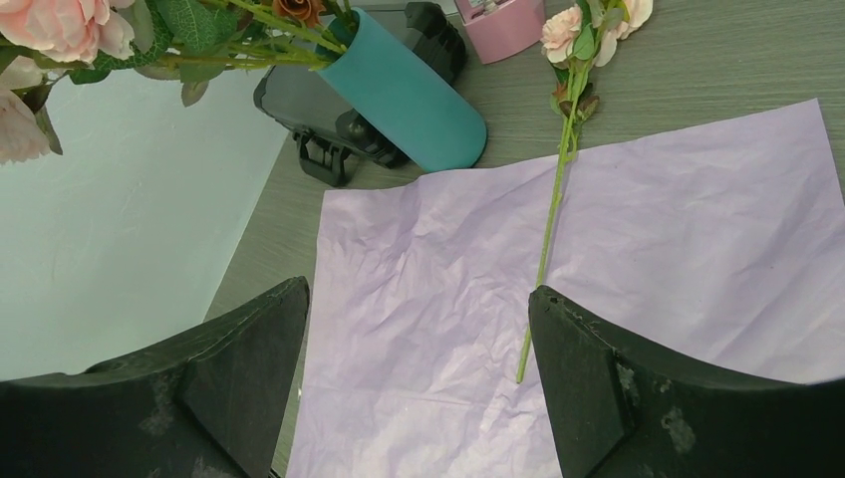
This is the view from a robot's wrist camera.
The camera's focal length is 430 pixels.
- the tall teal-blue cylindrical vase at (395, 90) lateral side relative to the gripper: Left
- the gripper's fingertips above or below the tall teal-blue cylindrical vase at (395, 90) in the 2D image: Below
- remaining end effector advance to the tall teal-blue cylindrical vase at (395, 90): 315mm
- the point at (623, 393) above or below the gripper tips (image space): Below
